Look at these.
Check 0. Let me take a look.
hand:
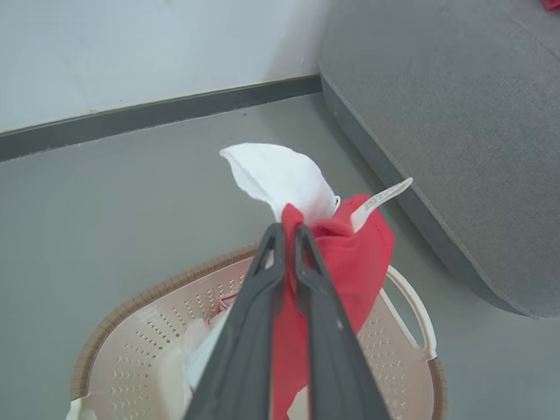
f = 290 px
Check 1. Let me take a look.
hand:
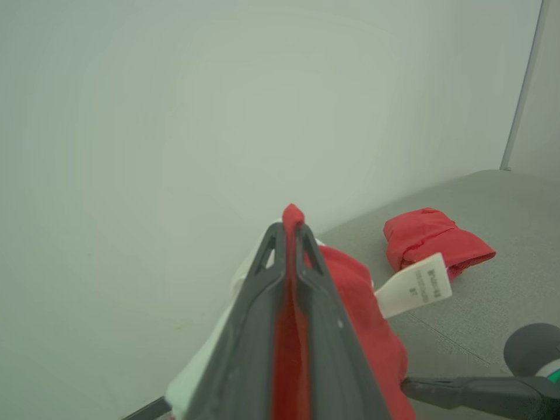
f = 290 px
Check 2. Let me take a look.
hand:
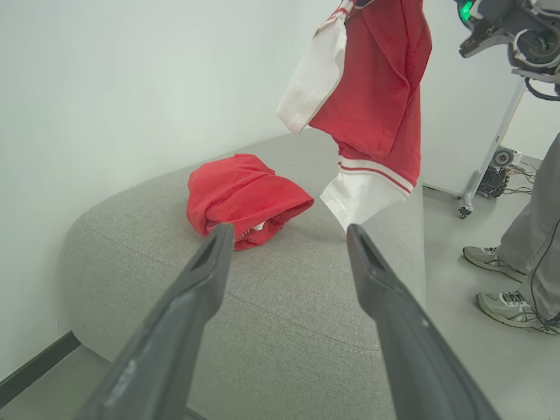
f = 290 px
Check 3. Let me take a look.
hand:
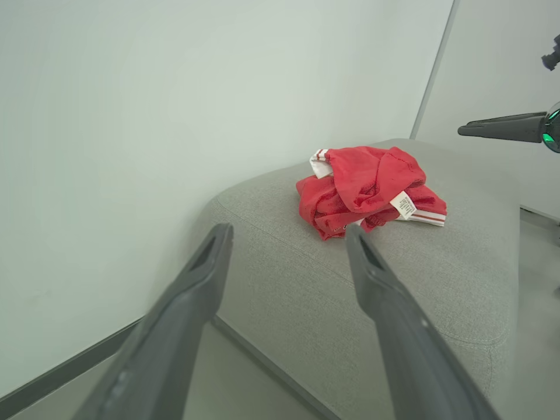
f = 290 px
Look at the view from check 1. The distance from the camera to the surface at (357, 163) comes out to 75.0 cm.
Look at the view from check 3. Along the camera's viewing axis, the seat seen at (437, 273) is 38.8 cm out.
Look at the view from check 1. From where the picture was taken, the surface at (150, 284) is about 50.2 cm away.
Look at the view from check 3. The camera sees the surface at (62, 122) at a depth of 36.0 cm.
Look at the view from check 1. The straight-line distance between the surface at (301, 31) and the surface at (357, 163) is 34.3 cm.
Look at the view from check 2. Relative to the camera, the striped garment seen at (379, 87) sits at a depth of 30.8 cm.
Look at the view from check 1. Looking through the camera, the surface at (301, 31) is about 53.5 cm away.
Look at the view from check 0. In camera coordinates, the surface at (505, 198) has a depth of 31.1 cm.
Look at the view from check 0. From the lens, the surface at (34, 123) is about 42.4 cm away.
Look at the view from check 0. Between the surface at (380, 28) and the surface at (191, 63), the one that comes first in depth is the surface at (380, 28).
